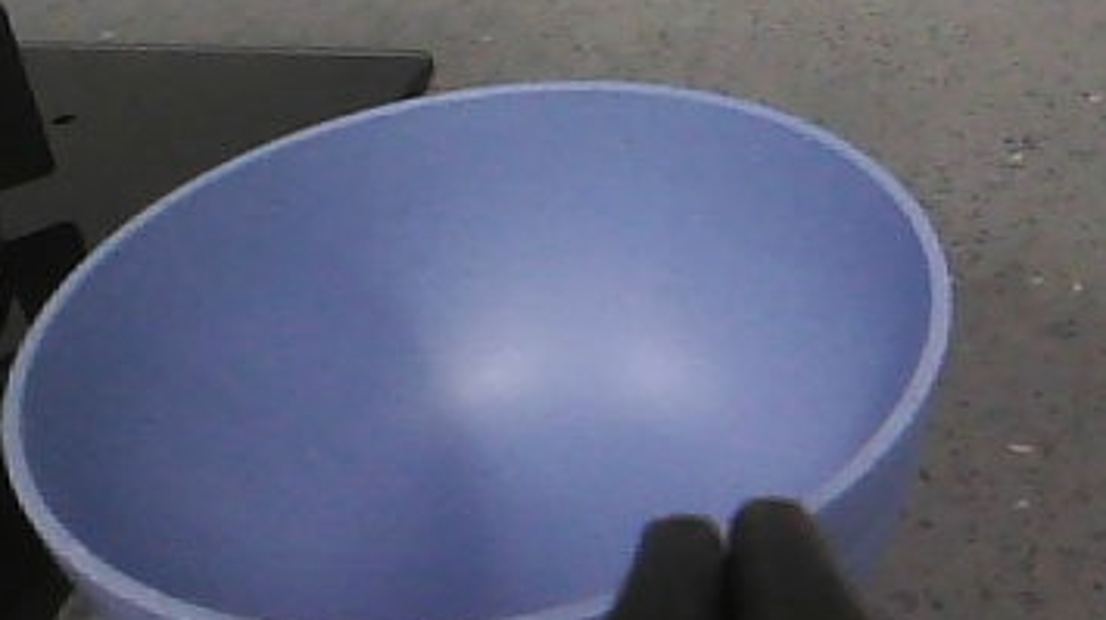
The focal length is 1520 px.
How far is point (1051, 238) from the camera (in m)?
0.378
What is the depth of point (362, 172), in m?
0.308
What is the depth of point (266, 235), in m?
0.299
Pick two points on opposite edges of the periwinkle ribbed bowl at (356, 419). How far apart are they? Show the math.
Actual span: about 14.1 cm
Edges: (107, 617), (887, 173)
Span in the image = sqrt((887 - 107)^2 + (617 - 173)^2) = 898 px
